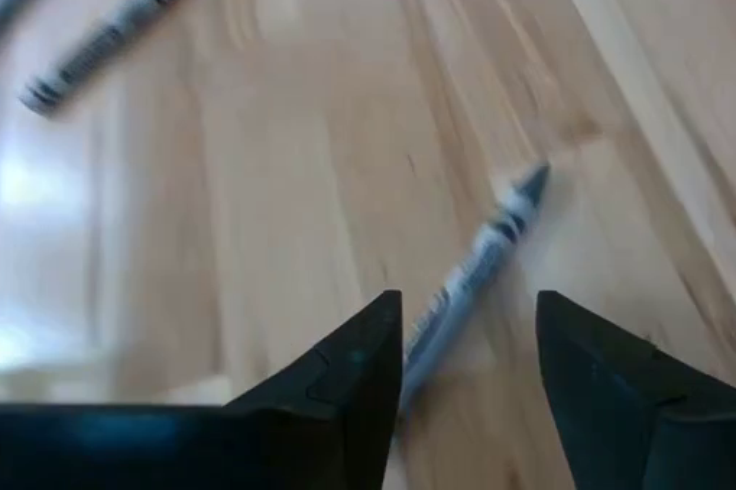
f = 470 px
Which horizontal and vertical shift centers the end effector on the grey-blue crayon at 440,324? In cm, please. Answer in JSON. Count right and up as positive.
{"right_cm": -0.8, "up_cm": -0.8}
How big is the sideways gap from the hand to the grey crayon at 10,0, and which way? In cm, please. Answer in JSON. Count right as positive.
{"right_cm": -20.4}
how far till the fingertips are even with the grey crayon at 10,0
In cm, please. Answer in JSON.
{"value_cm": 14.0}
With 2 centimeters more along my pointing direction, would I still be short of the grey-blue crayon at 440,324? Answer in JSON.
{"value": false}
